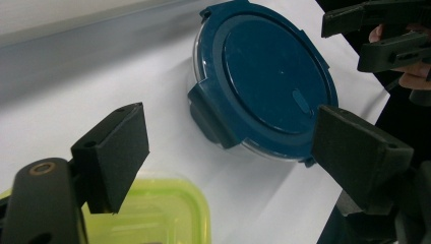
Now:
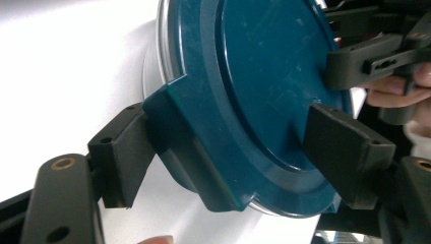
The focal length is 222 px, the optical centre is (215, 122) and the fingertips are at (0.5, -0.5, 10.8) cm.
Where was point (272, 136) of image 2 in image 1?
[261, 110]
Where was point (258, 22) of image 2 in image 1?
[248, 49]
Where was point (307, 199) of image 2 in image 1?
[289, 148]
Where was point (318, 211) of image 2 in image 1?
[299, 156]
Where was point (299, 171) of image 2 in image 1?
[281, 131]
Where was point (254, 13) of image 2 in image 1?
[245, 45]
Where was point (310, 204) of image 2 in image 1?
[291, 151]
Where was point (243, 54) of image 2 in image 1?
[238, 66]
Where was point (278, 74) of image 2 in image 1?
[263, 76]
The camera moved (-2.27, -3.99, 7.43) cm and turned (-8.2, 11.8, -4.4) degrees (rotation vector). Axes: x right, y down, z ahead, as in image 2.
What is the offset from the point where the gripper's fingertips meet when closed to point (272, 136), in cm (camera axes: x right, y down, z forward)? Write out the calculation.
In image 1: (261, 110)
Lens distortion: small
With the camera's turn undone = (261, 110) rotated by (8.2, -11.8, 4.4) degrees = (217, 80)
Shift in y = 80 − 136 = -56 px
Pixels from centre = 80 − 122 = -42 px
Depth = (focal length × move down − pixels from centre × move ahead) ÷ shift = (222 × (-3.99) − (-42) × 7.43) ÷ (-56) = (-885.78 − (-312.06)) ÷ (-56) = -573.72 ÷ (-56) = 10.2 cm
Right of the camera = (x − centre x) × depth ÷ focal length = (272 − 215) × 10.2 ÷ 222 = 2.6 cm
Down from the camera = (y − centre y) × depth ÷ focal length = (136 − 122) × 10.2 ÷ 222 = 0.6 cm
Offset = (right, down, depth) − fingertips = (2.6, 0.6, 10.2) − (0.5, -0.5, 10.8) = (2.1, 1.1, -0.6) cm
If I closed now, would that point be between the fingertips? maybe
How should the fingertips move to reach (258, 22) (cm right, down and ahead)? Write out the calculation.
In image 1: (248, 49)
Lens distortion: small
With the camera's turn undone = (248, 49) rotated by (8.2, -11.8, 4.4) degrees = (210, 14)
Shift in x = 210 − 258 = -48 px
Pixels from centre = 210 − 215 = -5 px
Depth = (focal length × move right − pixels from centre × move ahead) ÷ shift = (222 × (-2.27) − (-5) × 7.43) ÷ (-48) = (-503.94 − (-37.15)) ÷ (-48) = -466.79 ÷ (-48) = 9.7 cm
Right of the camera = (x − centre x) × depth ÷ focal length = (258 − 215) × 9.7 ÷ 222 = 1.9 cm
Down from the camera = (y − centre y) × depth ÷ focal length = (22 − 122) × 9.7 ÷ 222 = -4.4 cm
Offset = (right, down, depth) − fingertips = (1.9, -4.4, 9.7) − (0.5, -0.5, 10.8) = (1.4, -3.9, -1.1) cm
If I closed now, would that point be between the fingertips? no
